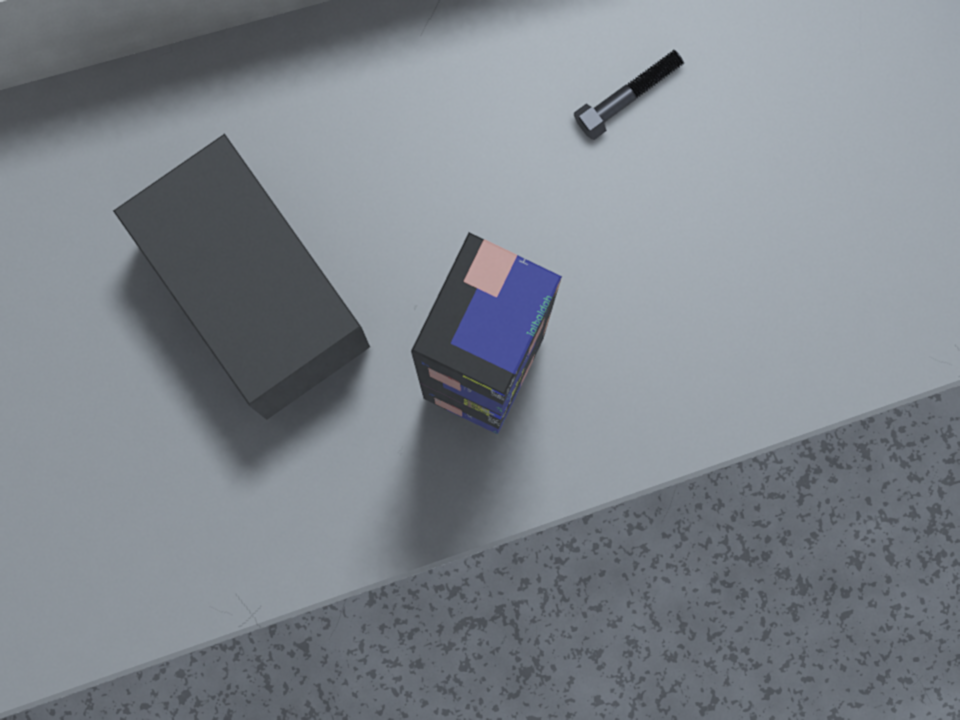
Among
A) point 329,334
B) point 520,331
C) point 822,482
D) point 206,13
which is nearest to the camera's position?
point 520,331

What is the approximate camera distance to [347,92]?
37.71 inches

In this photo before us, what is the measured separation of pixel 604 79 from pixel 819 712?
3.107ft

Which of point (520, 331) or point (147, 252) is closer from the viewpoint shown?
point (520, 331)

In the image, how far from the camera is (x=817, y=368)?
37.31 inches

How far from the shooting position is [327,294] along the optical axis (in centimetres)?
87.3

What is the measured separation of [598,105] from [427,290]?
0.340 ft

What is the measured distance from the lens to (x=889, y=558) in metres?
1.81

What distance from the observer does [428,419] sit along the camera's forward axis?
945mm

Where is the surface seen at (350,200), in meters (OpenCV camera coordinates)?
(-0.054, -0.066, 0.954)

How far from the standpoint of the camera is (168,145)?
0.96 meters

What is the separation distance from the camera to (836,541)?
71.17 inches

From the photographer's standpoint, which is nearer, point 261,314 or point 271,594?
point 261,314

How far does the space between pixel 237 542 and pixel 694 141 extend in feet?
0.82

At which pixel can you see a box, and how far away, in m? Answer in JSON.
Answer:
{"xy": [484, 332], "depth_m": 0.749}

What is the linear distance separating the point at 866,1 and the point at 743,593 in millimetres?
905

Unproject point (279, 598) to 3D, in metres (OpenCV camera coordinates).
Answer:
(-0.082, 0.097, 0.938)

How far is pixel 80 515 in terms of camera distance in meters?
0.94
